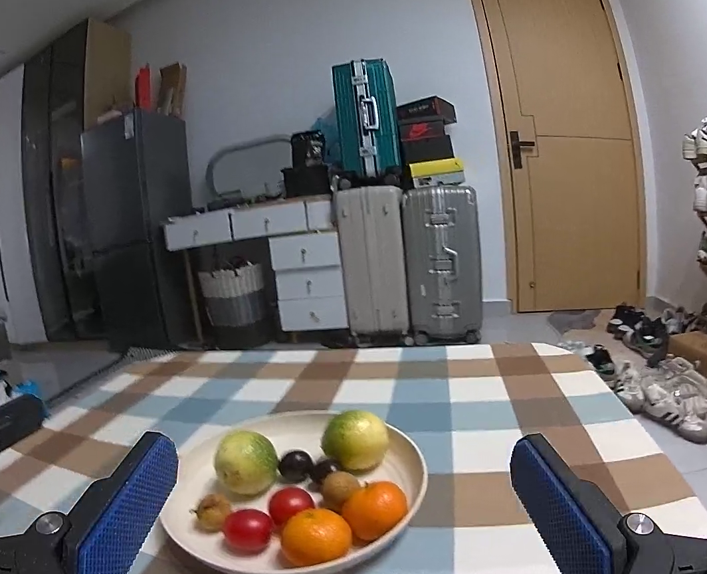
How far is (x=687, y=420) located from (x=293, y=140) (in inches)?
80.59

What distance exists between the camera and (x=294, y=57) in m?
2.293

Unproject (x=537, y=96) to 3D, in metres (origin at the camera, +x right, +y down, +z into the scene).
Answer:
(1.100, -1.170, 2.098)

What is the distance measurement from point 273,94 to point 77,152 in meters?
1.423

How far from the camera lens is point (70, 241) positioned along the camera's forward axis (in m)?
2.397

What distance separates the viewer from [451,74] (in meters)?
2.162

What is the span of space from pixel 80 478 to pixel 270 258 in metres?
1.887

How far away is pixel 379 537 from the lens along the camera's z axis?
0.212 metres

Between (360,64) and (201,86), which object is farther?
(201,86)

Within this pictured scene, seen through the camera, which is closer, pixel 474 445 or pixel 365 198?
pixel 474 445

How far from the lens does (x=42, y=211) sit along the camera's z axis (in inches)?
93.74

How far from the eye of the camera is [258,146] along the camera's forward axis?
2.392m

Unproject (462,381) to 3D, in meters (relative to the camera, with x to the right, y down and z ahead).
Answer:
(0.131, 0.111, 0.471)

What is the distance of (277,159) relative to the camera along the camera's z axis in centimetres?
238.9

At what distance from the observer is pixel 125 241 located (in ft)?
7.028

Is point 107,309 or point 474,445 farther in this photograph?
point 107,309

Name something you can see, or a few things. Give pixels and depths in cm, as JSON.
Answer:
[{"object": "dark grey fridge", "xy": [133, 224], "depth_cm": 210.6}, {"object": "teal suitcase", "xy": [362, 114], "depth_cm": 185.3}, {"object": "round cream plate", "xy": [408, 463], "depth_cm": 28.7}, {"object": "tan wooden door", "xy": [565, 144], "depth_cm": 212.5}]

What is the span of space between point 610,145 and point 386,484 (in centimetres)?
262.5
